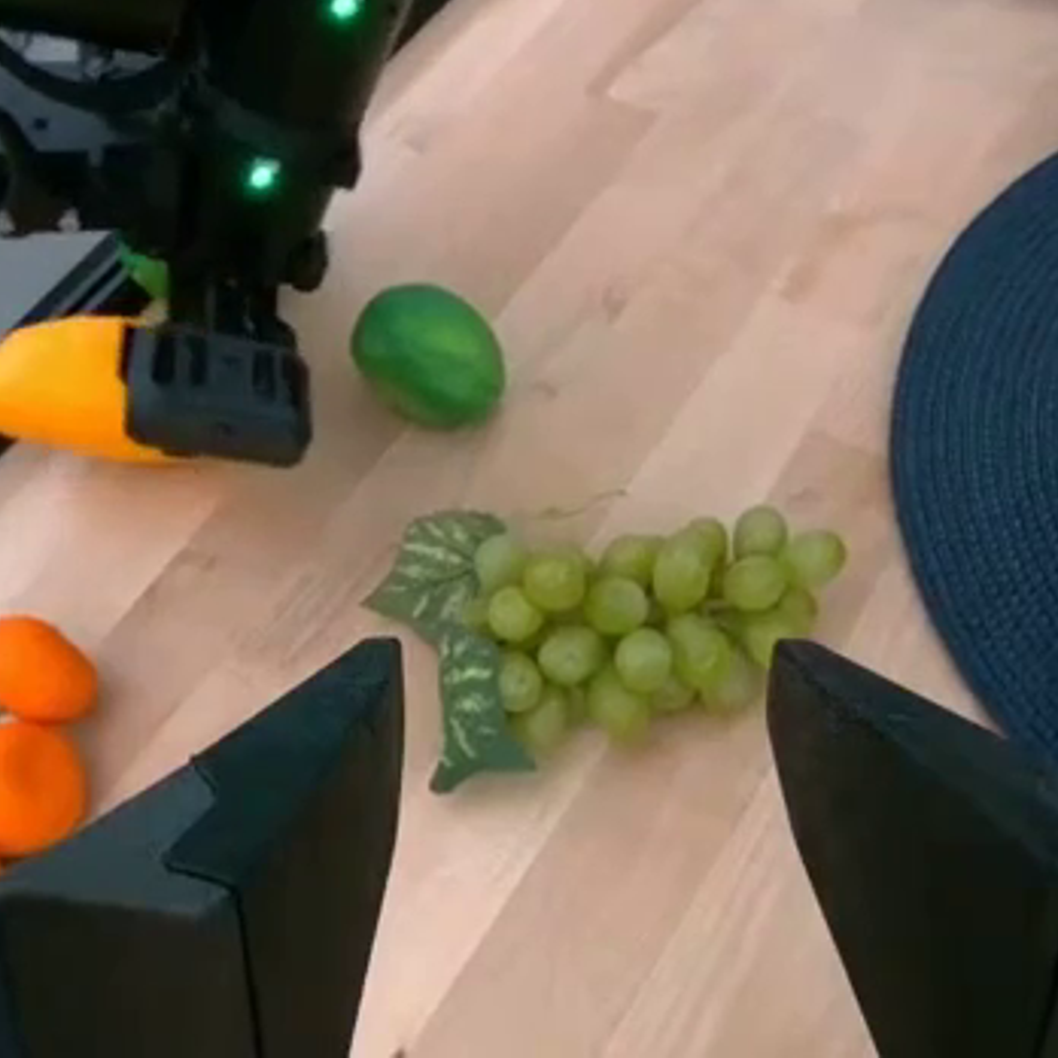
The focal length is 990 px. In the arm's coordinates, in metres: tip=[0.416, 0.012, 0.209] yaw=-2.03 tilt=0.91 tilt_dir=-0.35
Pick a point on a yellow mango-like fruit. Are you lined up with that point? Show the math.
Yellow mango-like fruit: at (44, 393)
Where the gripper would land, going straight down: (638, 963)
Offset right in the picture ~ -0.203 m
Offset up in the picture ~ 0.191 m
Picture right, in the arm's axes = (cos(yaw), sin(yaw)) = (cos(-2.03), sin(-2.03)) = (-0.443, -0.896)
Picture up, in the arm's axes = (-sin(yaw), cos(yaw)) = (0.896, -0.443)
Move = offset right * picture right + offset up * picture up = -0.203 * (-0.443, -0.896) + 0.191 * (0.896, -0.443) = (0.261, 0.097) m
New position = tip + move = (0.416, 0.012) + (0.261, 0.097) = (0.677, 0.109) m
Distance to move = sqrt(0.261**2 + 0.097**2) = 0.278 m
Lined up (within 0.02 m)? 0.278 >= 0.02, so no
